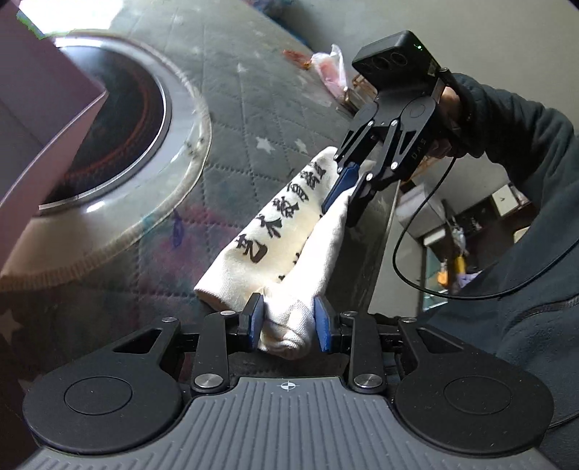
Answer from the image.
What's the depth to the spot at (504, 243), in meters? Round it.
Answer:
~1.63 m
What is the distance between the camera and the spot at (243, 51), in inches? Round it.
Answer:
~15 in
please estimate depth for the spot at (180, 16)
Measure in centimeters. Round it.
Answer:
~33 cm
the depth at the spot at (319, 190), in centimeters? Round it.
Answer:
~29 cm
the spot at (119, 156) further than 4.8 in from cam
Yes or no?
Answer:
Yes
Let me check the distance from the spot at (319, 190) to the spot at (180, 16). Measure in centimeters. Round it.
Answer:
~40 cm
